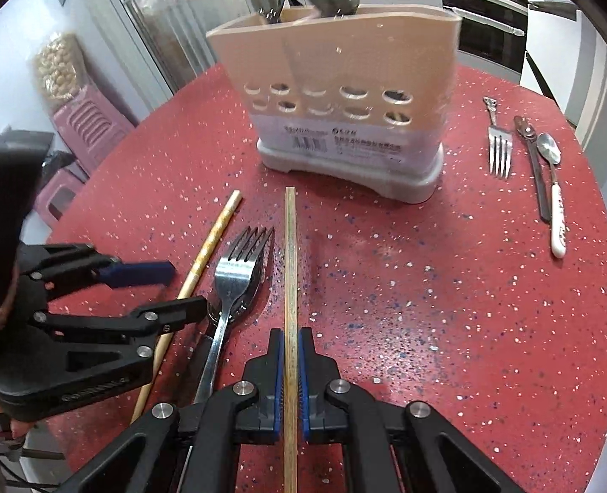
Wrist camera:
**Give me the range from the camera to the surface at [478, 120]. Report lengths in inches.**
9 in or so.

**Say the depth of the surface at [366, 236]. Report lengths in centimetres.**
The camera is 18 cm from the surface at [366, 236].

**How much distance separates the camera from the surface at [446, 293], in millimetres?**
Looks like 147 mm.

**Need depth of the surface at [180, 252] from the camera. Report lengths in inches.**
Roughly 8 in from the viewpoint.

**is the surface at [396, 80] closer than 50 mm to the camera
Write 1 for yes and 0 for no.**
0

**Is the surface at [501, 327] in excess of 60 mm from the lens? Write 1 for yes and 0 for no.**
1

